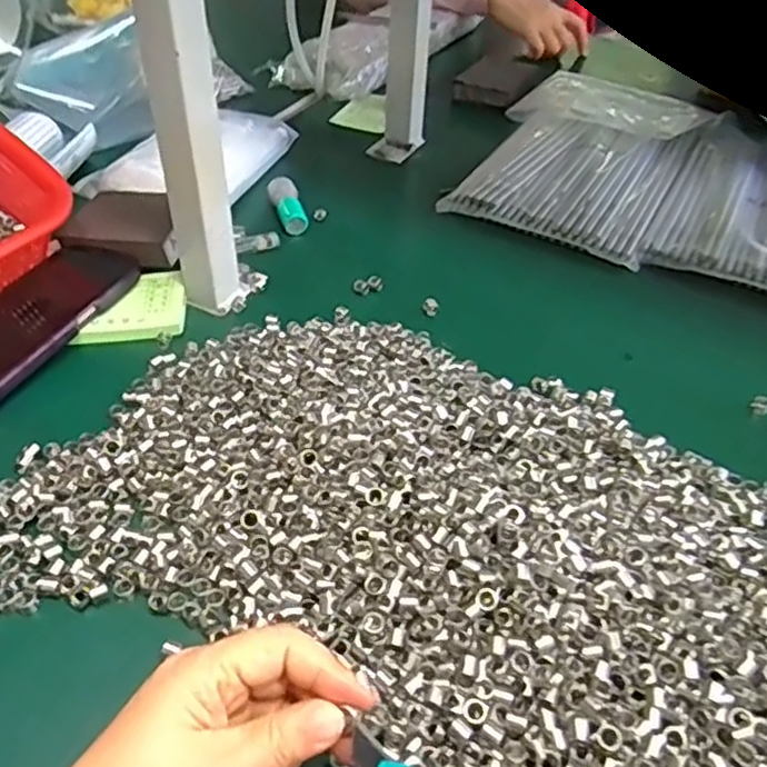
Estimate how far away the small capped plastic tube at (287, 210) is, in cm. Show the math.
Opposite edges: (275, 177), (301, 235)
Physical span: about 5.6 cm
Span in the image = sqrt((301 - 275)^2 + (235 - 177)^2) = 64 px
Focal length: about 750 px
Distance from the camera = focal length * physical span / span in the image = 750 * 5.6 / 64 = 65.6 cm
